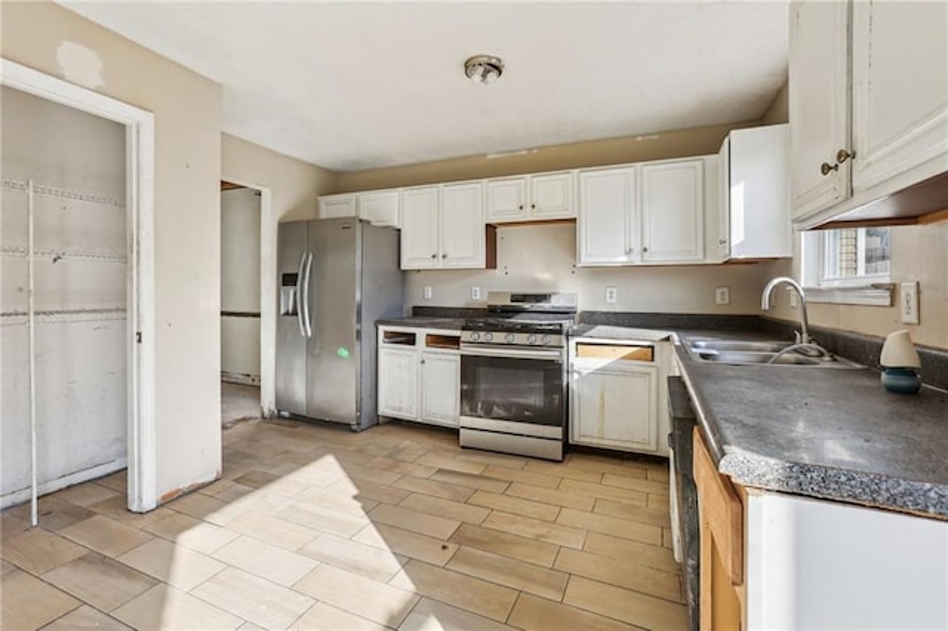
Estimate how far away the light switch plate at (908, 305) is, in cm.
130.3
